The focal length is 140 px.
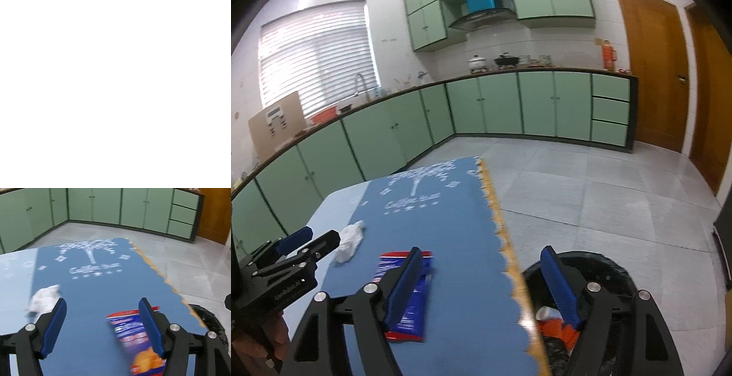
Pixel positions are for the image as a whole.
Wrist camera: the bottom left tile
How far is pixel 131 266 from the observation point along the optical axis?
37.5cm

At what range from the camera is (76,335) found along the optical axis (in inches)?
8.39

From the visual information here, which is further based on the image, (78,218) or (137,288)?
(78,218)

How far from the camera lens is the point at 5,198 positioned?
2.860ft

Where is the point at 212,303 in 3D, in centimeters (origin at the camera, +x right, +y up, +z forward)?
(82.8, -20.5, 95.2)

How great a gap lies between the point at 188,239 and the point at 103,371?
2.131 metres

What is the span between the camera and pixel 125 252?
0.431 m

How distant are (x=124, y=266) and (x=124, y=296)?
0.367 feet

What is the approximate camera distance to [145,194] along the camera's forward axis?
1585 mm

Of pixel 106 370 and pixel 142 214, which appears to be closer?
pixel 106 370

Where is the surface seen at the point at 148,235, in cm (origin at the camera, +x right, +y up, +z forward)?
(49.6, 68.4, 191.9)

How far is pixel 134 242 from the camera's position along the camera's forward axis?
1691mm

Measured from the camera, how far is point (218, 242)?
6.901ft

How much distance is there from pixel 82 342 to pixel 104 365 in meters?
0.053

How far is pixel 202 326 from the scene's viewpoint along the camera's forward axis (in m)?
0.238

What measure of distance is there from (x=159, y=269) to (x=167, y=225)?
0.914 m
